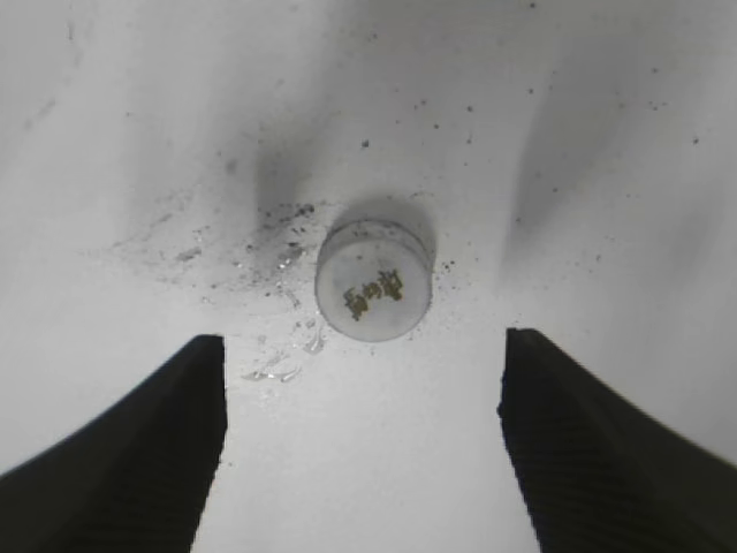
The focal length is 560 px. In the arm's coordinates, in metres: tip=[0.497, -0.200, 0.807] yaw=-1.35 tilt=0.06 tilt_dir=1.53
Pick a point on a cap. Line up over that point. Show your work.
Cap: at (374, 282)
Where the gripper would land: (370, 321)
Offset right in the image ≈ 0.001 m
Offset up in the image ≈ 0.011 m
Image right, in the arm's axes = (cos(yaw), sin(yaw)) = (cos(-1.35), sin(-1.35)) = (0.219, -0.976)
Image up, in the arm's axes = (-sin(yaw), cos(yaw)) = (0.976, 0.219)
Move = offset right × image right + offset up × image up = 0.001 × (0.219, -0.976) + 0.011 × (0.976, 0.219) = (0.011, 0.001) m
Goal = tip + move = (0.497, -0.200) + (0.011, 0.001) = (0.508, -0.199) m
Distance to move = √(0.011² + 0.001²) = 0.011 m
Lined up to begin with (within 0.02 m)? 0.011 < 0.02, so yes
